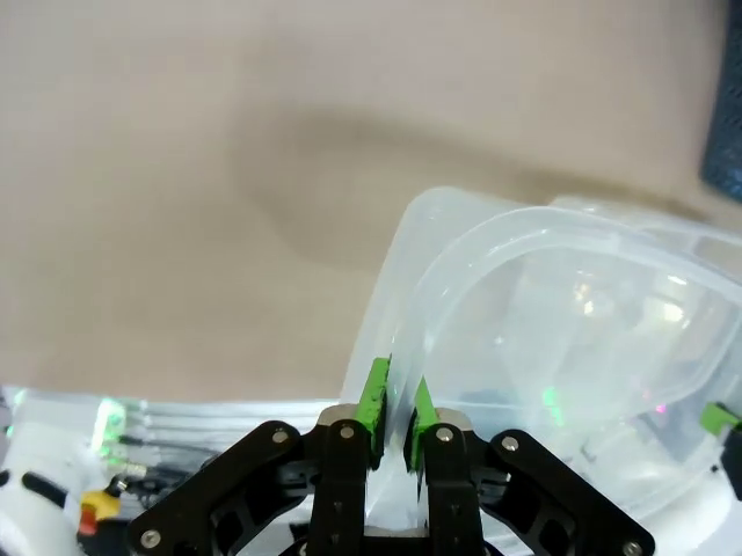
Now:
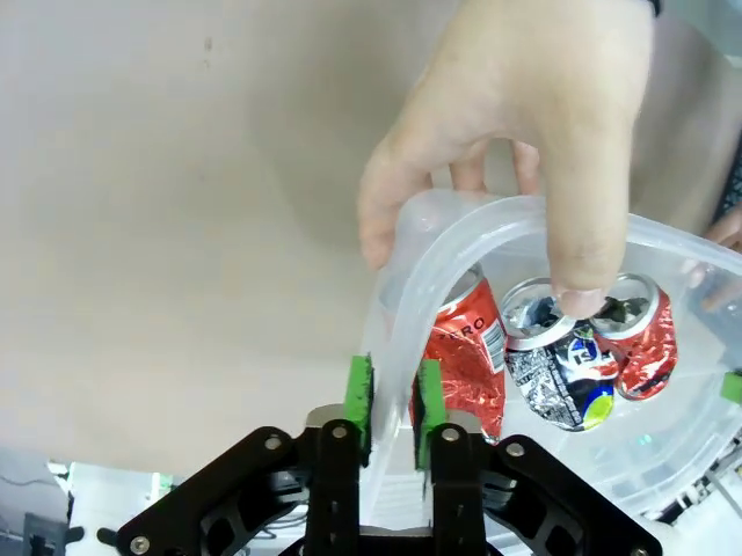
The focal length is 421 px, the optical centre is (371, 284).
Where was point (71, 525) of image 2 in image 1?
[1, 470]
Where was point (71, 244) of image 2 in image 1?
out of view
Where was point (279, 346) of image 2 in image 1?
[192, 185]
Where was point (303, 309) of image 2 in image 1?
[217, 131]
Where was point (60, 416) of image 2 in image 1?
out of view
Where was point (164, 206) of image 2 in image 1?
[70, 24]
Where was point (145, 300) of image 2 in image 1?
[46, 137]
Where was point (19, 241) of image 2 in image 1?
out of view
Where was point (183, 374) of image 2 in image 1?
[87, 236]
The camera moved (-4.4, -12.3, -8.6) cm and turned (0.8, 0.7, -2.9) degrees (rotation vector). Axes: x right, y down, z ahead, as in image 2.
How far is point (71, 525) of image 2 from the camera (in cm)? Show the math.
In image 1: (1, 470)
Lens distortion: too large to triangulate
Depth ~ 38.9 cm
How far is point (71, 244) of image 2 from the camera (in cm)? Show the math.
In image 1: out of view, so can't triangulate
Depth ~ 26.3 cm
